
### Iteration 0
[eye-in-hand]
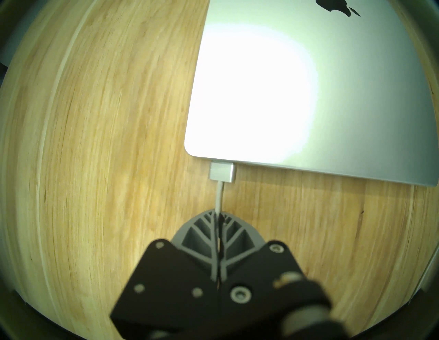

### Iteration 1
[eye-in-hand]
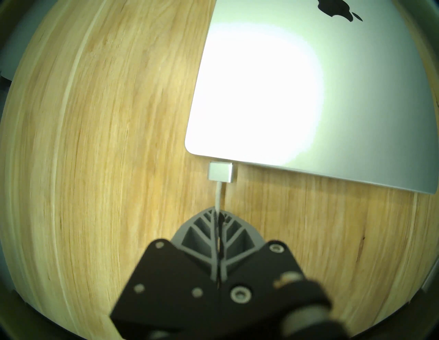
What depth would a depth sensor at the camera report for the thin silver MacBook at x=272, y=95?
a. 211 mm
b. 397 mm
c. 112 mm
c
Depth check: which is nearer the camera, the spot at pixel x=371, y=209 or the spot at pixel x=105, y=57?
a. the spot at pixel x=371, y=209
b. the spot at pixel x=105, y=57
a
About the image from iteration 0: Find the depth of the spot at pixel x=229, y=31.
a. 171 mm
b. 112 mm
b
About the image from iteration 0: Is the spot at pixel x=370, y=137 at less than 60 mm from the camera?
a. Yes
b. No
b
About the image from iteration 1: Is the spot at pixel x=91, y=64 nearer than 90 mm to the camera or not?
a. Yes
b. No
b
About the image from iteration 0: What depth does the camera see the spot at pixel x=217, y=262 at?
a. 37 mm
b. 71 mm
b
